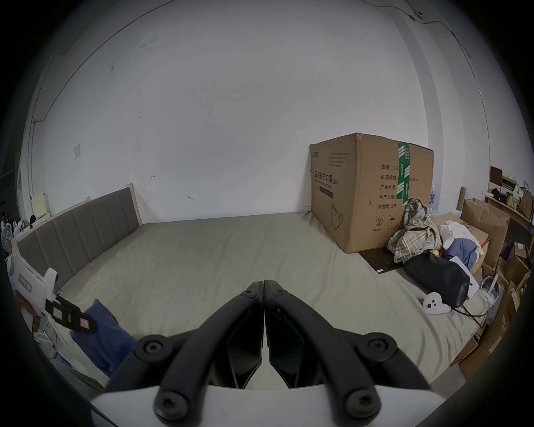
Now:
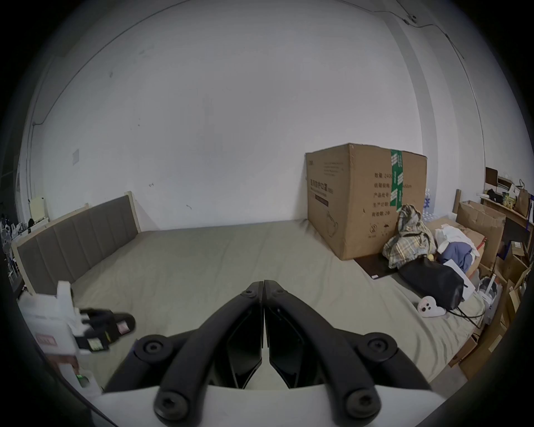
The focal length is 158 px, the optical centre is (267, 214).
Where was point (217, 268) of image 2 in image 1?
[219, 260]
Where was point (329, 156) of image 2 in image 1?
[334, 147]
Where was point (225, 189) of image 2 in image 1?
[227, 180]
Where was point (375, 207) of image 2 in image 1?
[381, 199]
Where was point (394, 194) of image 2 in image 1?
[401, 187]
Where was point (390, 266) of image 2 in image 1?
[396, 260]
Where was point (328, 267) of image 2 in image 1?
[332, 260]
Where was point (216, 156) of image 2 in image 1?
[219, 146]
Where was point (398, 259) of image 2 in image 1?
[403, 253]
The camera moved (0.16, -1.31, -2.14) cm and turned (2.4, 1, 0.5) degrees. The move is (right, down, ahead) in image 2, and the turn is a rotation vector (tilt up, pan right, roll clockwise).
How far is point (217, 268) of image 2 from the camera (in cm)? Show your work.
Match in image 1: (219, 260)
Lens distortion: small
Corrected for the turn = (219, 260) rotated by (-2.4, -1, -0.5) degrees = (216, 268)
Disparity in x = 216 - 217 = -1 px, too small to triangulate
Depth ≈ 65.2 cm
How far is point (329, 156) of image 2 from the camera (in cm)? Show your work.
Match in image 1: (334, 147)
Lens distortion: too large to triangulate
Depth ≈ 69.9 cm
